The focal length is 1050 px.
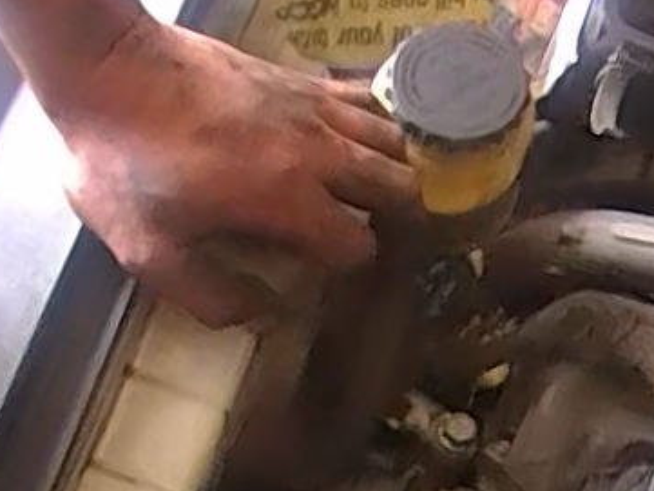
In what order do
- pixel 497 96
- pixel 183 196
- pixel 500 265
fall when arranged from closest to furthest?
1. pixel 183 196
2. pixel 497 96
3. pixel 500 265

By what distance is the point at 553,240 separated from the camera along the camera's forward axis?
0.68 meters

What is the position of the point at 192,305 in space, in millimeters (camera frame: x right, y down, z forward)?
(-55, 25, 428)

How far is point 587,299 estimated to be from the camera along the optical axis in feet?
1.72

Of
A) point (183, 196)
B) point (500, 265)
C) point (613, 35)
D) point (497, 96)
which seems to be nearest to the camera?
point (183, 196)

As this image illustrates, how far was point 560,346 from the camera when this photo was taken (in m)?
0.53

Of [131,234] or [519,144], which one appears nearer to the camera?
[131,234]

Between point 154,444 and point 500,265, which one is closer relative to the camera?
point 154,444

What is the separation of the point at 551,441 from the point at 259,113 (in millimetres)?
221

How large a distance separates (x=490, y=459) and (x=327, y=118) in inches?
8.37

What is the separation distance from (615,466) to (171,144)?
249 mm

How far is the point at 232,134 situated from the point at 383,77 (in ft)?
0.37

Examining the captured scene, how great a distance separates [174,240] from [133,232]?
0.059 ft

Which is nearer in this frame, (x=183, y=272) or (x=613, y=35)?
(x=183, y=272)

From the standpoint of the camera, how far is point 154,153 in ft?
1.35

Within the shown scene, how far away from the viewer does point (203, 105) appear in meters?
0.42

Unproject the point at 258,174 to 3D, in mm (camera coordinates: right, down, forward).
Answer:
(-27, -28, 415)

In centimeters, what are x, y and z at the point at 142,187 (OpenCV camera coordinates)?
(-7.3, -2.3, 41.2)

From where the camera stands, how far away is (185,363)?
450 millimetres

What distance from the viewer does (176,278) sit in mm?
423

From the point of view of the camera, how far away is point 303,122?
1.434 feet

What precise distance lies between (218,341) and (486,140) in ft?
0.51

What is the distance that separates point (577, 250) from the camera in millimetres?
671
